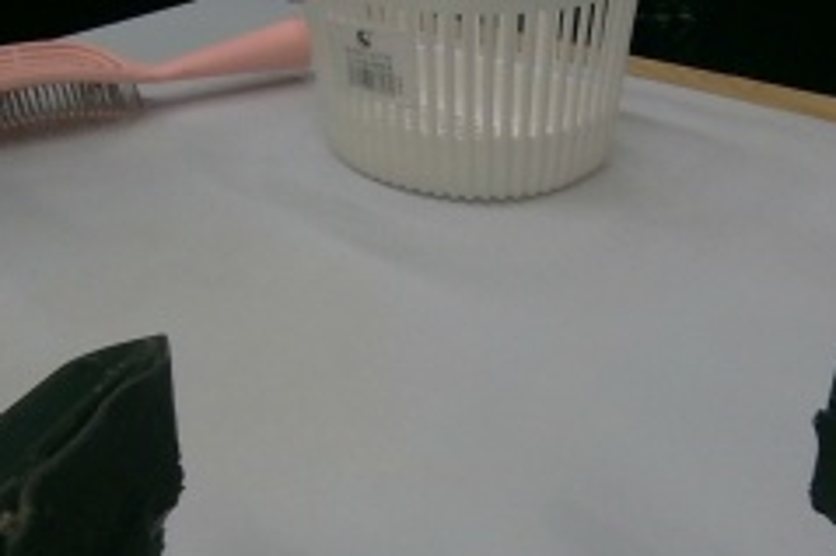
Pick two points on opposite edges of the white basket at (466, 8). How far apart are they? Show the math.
Actual size ≈ 13.5 cm
Edges: (316, 57), (624, 57)
Size in the image = 624 − 316 = 308 px
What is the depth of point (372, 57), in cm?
31.7
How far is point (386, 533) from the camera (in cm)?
19.9
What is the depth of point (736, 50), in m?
1.90
